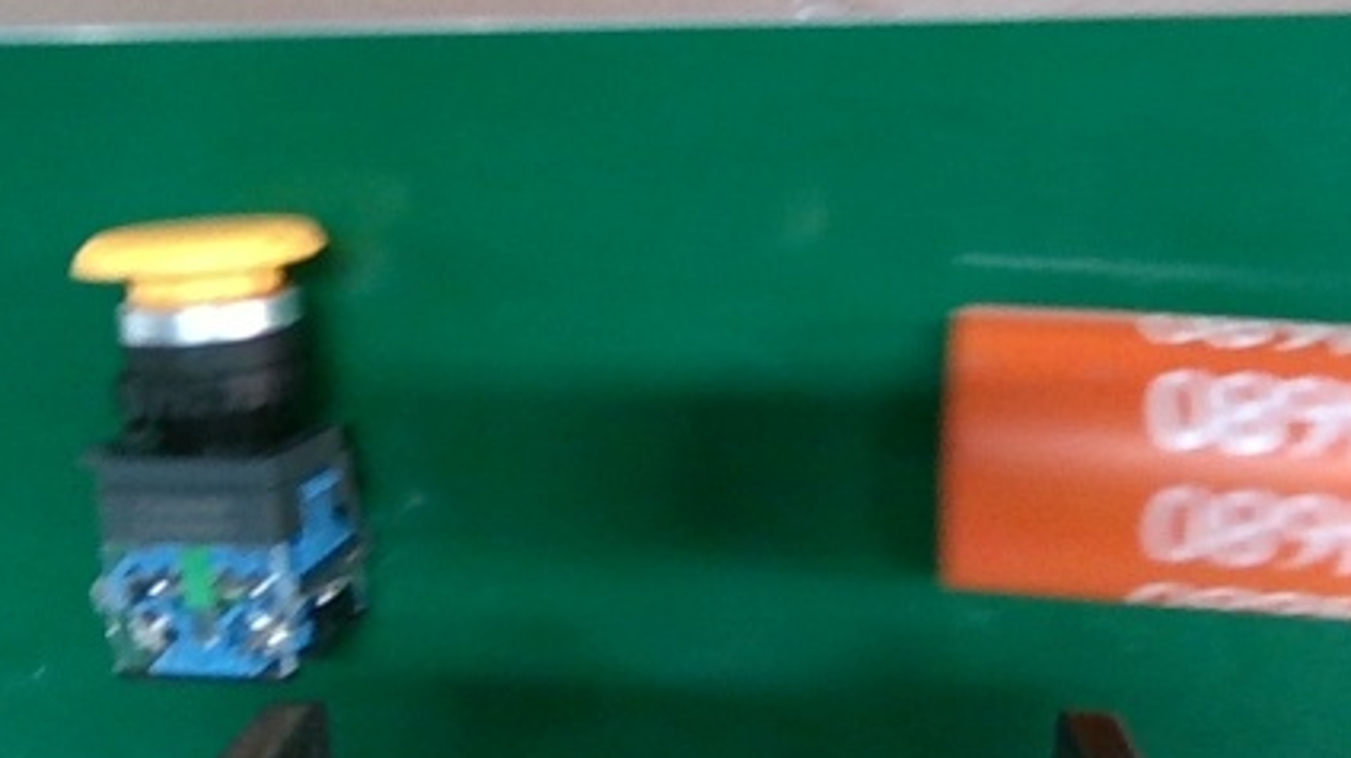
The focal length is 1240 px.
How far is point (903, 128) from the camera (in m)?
0.210
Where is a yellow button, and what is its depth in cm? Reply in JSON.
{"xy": [224, 450], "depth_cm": 21.3}
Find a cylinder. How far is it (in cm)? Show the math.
Location: (1231, 463)
Edges: (1233, 606), (1250, 323)
Size in the image = sqrt((1250 - 1233)^2 + (606 - 323)^2) = 284 px
Physical size ≈ 4.3 cm
Depth = focal length * physical size / size in the image = 1240 * 4.3 / 284 = 18.8 cm
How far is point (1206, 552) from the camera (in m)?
0.180
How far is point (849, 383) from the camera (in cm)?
21.4
